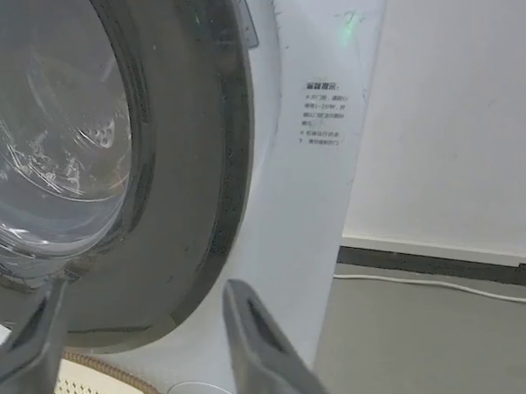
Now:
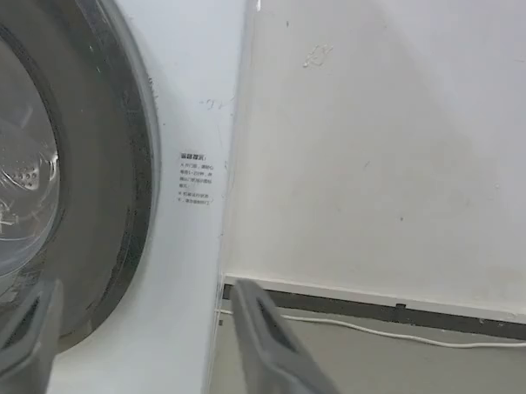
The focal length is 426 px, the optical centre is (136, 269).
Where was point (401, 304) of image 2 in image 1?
[525, 264]
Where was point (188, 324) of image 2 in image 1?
[300, 289]
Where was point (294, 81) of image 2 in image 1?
[408, 2]
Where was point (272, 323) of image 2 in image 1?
on the gripper
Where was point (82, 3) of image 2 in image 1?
out of view
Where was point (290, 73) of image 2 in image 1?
out of view
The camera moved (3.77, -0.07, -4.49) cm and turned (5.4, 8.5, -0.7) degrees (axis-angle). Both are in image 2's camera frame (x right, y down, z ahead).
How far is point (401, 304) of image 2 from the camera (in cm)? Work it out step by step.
Same point in image 1: (525, 264)
Lens distortion: too large to triangulate
Depth ≈ 93.9 cm
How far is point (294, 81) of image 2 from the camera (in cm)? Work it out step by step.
Same point in image 1: (408, 2)
Lens distortion: too large to triangulate
Depth ≈ 81.8 cm
